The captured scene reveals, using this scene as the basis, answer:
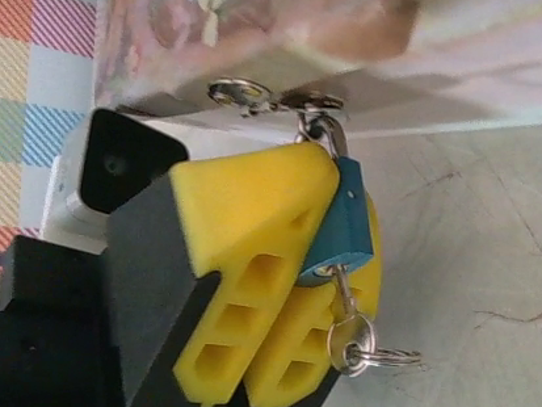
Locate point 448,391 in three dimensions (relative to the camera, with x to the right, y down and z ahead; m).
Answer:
(0.055, 0.059, 0.153)

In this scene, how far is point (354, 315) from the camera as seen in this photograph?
5.08 inches

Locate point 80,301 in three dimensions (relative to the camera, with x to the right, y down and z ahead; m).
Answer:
(-0.053, 0.027, 0.146)

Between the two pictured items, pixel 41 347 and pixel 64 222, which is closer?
pixel 41 347

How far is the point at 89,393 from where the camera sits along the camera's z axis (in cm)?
13.3

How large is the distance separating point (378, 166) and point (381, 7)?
12.5 cm

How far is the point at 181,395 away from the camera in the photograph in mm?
116

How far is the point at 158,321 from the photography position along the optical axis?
4.42 inches

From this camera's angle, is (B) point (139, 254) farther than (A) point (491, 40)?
Yes

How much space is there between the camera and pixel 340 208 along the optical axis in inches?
4.56

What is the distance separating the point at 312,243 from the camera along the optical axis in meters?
0.12

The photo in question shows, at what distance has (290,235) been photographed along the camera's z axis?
0.374ft

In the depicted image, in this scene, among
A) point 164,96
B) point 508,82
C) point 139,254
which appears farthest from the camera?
point 164,96

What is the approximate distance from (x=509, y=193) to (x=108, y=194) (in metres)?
0.13

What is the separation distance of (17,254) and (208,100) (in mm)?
67

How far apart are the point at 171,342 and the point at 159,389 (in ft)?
0.04

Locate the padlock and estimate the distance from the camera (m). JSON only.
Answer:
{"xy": [341, 226], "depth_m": 0.114}

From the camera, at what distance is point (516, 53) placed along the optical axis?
81 mm
